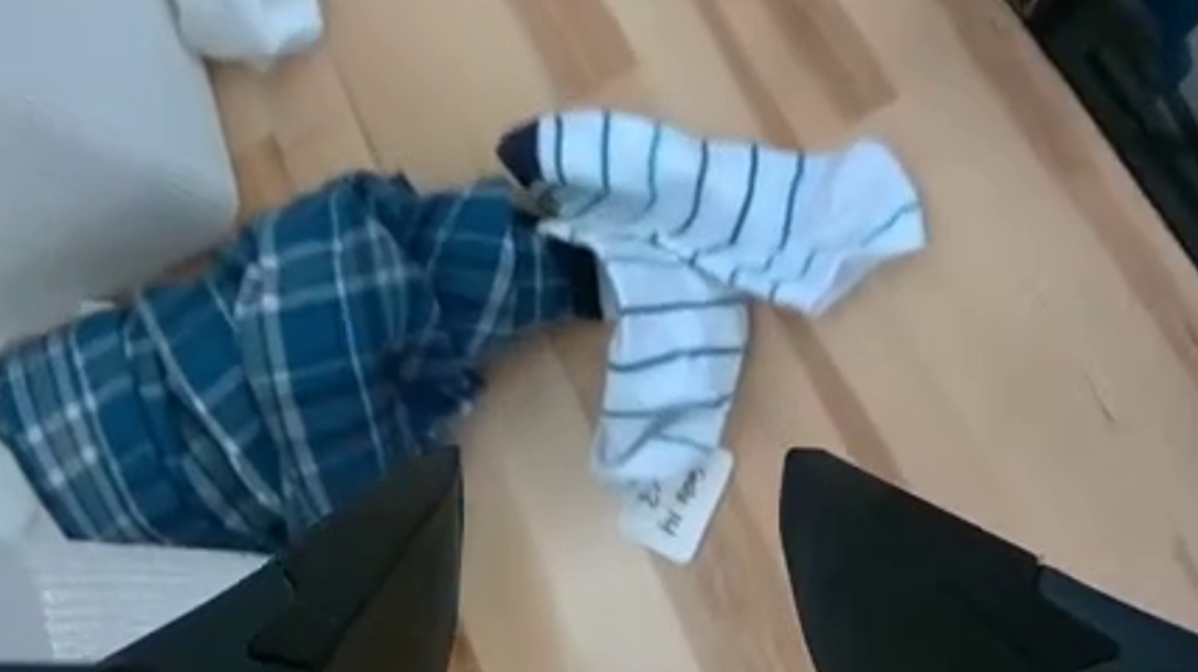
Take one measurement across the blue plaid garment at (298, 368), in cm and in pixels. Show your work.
True size ≈ 21.7 cm
Edge pixels: (45, 504), (542, 239)
Size in pixels = sqrt((542 - 45)^2 + (504 - 239)^2) = 563 px
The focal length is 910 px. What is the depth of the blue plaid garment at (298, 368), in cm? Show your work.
Distance = focal length * true size / size in pixels = 910 * 21.7 / 563 = 35.1 cm
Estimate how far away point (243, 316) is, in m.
0.327
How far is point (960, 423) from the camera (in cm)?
35.0
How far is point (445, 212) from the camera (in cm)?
36.5
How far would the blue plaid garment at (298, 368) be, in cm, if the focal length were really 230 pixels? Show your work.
Distance = focal length * true size / size in pixels = 230 * 21.7 / 563 = 8.9 cm
